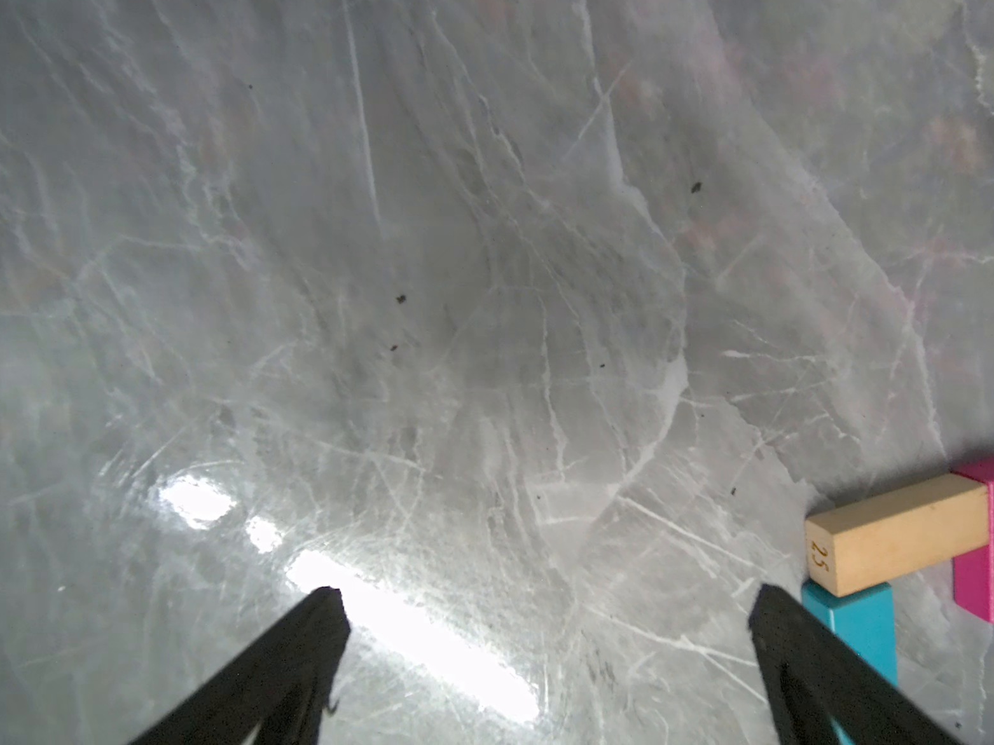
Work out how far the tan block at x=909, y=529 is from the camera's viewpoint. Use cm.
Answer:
16.6
